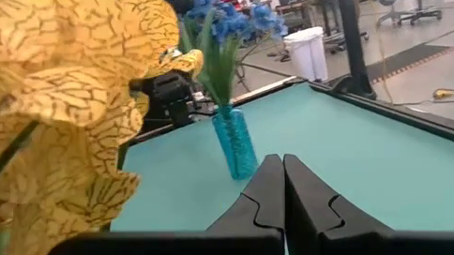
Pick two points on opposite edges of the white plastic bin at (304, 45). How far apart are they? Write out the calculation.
Physical size ≈ 38.6 cm
Edges: (291, 57), (324, 53)
Size in the image = √((324 - 291)² + (57 - 53)²) = 33 px
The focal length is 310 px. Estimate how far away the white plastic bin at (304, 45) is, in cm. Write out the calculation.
Depth = focal length × physical size / size in the image = 310 × 38.6 / 33 = 362.6 cm
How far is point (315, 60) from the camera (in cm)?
346.8
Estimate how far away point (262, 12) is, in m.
0.44
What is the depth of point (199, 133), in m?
0.77
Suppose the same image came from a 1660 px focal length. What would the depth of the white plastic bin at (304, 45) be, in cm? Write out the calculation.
Depth = focal length × physical size / size in the image = 1660 × 38.6 / 33 = 1941.7 cm
